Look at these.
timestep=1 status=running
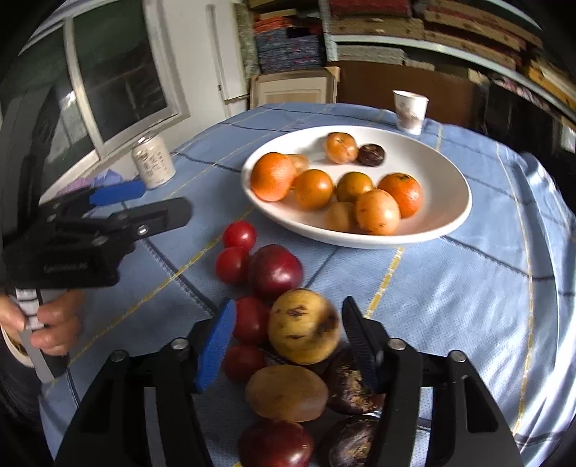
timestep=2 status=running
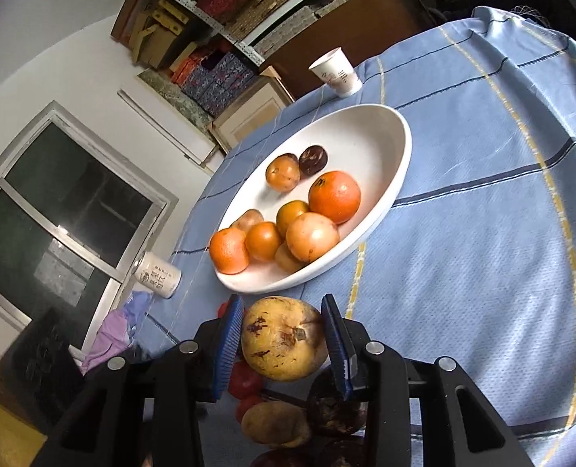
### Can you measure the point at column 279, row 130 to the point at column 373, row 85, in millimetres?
It's about 263 millimetres.

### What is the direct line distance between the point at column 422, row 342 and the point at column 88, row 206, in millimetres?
I'd say 1608 millimetres.

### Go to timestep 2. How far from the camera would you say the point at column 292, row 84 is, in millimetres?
Looks like 1192 millimetres.

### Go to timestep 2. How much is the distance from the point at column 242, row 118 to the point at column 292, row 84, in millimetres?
Around 397 millimetres, point to point.

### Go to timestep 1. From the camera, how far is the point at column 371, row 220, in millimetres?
Its depth is about 153 millimetres.

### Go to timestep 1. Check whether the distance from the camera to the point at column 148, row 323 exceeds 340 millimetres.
no

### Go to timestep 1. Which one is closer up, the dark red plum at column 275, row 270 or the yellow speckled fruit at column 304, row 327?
Should be the yellow speckled fruit.

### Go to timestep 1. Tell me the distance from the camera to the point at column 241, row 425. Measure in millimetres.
Around 99 millimetres.

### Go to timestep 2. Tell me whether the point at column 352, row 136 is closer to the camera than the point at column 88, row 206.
yes

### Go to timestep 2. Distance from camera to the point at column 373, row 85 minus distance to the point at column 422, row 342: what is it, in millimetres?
242 millimetres.

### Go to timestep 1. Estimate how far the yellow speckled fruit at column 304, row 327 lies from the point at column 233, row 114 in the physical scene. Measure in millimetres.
About 1684 millimetres.

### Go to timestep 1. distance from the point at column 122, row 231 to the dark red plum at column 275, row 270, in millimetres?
I'd say 94 millimetres.

